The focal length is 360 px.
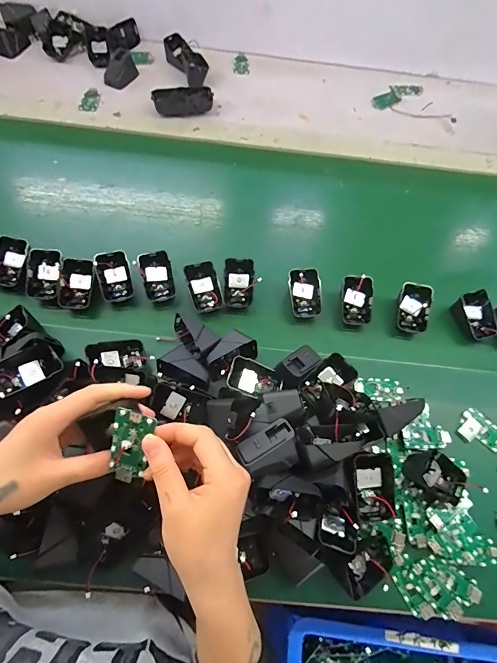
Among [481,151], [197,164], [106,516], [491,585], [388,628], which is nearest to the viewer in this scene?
[106,516]

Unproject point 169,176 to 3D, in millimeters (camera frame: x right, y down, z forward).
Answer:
(-144, -274, 673)

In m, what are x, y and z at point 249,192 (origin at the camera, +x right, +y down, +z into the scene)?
(0.000, -0.251, 0.688)

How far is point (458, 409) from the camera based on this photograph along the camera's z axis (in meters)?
0.474

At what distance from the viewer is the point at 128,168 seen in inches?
26.41

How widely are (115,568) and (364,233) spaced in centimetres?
63.4

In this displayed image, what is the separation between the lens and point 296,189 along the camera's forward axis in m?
0.683

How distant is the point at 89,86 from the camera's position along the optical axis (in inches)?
28.82

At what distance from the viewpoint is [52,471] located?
0.866 ft

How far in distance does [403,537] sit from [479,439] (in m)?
0.169

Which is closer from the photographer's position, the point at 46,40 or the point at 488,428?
the point at 488,428

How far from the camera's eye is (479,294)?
0.534 metres

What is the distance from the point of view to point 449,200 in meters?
0.677

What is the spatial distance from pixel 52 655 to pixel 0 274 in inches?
18.15

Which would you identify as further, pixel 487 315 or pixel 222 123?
pixel 222 123

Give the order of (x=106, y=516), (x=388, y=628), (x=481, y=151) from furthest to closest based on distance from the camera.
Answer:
1. (x=481, y=151)
2. (x=388, y=628)
3. (x=106, y=516)

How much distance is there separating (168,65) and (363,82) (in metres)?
0.409

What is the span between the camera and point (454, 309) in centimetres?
55.6

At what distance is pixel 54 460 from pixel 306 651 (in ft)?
1.710

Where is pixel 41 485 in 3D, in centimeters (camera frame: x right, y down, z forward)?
(-15.8, 11.8, 26.1)

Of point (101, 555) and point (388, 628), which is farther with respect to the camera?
point (388, 628)

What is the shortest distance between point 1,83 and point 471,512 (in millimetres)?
1068

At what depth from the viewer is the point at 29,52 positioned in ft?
2.554
